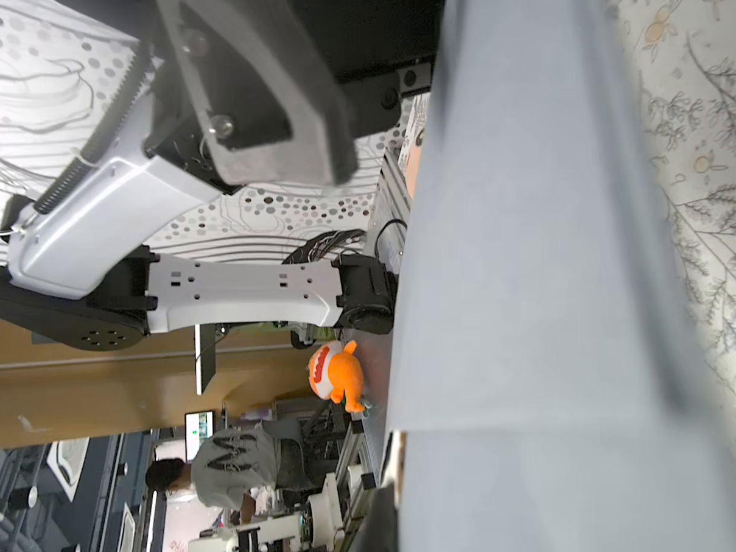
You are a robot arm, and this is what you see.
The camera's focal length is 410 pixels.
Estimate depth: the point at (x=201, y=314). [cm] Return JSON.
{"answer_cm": 41.1}
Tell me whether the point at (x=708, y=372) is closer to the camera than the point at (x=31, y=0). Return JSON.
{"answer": true}
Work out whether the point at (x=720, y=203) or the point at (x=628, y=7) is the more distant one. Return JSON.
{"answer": "point at (x=628, y=7)"}
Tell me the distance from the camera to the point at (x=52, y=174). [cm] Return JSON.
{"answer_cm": 66.6}
